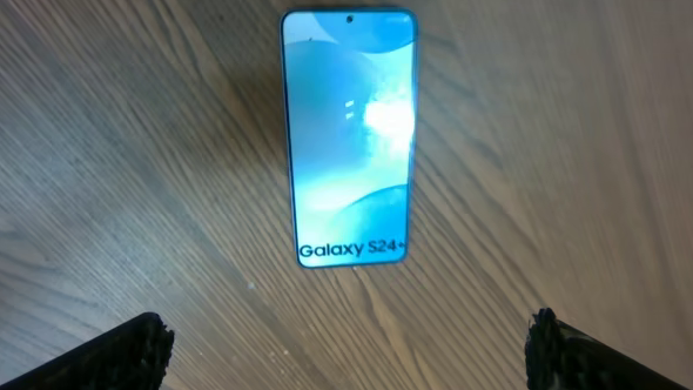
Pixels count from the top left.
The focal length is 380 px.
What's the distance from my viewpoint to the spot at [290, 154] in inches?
9.0 inches
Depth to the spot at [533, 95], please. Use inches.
9.4 inches
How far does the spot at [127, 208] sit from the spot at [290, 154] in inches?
4.2 inches
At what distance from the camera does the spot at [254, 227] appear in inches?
9.8 inches
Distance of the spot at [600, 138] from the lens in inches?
10.0 inches
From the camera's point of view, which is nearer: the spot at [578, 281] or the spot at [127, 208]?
the spot at [127, 208]
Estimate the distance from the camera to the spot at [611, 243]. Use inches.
11.3 inches
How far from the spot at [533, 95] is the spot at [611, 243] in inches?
5.5 inches
